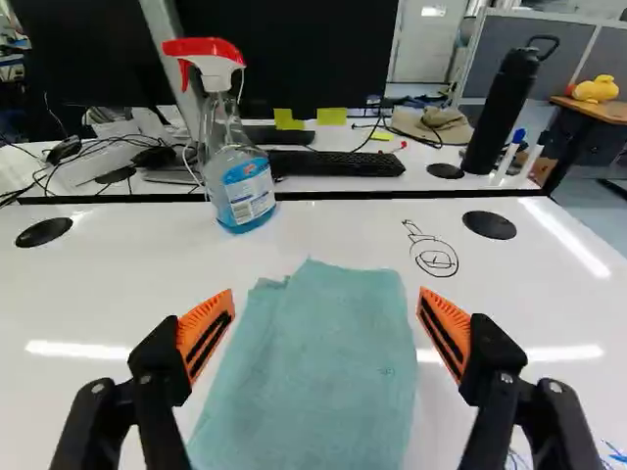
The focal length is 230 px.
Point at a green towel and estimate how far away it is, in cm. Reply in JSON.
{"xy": [314, 386], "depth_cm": 22.3}
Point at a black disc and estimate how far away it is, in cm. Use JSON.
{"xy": [486, 224], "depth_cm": 43.4}
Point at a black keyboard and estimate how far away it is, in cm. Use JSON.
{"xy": [286, 162], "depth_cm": 56.7}
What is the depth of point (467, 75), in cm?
163.6
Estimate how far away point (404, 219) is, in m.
0.45
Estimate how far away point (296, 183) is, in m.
0.55
